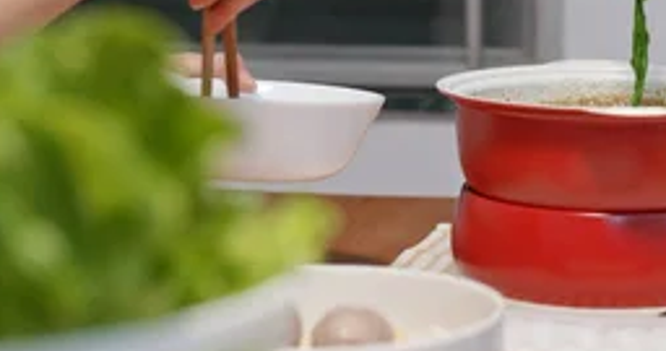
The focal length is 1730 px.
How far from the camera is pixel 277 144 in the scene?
1417 millimetres

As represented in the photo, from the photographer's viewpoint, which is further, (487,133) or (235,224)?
(487,133)

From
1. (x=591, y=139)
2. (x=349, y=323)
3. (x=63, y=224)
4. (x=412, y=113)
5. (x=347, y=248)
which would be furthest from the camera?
(x=412, y=113)

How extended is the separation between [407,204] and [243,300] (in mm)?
1339

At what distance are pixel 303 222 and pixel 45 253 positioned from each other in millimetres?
108

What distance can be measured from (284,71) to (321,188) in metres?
0.32

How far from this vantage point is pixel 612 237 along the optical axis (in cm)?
137

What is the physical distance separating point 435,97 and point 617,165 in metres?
1.65

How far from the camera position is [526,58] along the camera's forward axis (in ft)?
9.85

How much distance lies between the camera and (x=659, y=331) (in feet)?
3.83

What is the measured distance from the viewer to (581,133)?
136 cm

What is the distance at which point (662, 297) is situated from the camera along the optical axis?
1.38m

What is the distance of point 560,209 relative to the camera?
4.55ft

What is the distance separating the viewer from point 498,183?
1423 mm

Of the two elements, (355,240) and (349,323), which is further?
(355,240)

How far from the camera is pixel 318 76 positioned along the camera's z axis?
3159 mm

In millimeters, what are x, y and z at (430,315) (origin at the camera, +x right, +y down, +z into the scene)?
(59, 85, 1045)

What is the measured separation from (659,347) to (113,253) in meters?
0.68

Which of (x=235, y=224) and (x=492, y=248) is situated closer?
(x=235, y=224)

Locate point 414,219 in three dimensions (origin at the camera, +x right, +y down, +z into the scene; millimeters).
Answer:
(85, 46, 1791)

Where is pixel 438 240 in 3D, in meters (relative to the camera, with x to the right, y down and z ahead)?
(0.10, 0.06, 1.66)

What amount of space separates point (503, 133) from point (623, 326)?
28cm

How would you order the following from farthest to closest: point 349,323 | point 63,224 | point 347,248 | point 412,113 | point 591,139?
point 412,113, point 347,248, point 591,139, point 349,323, point 63,224
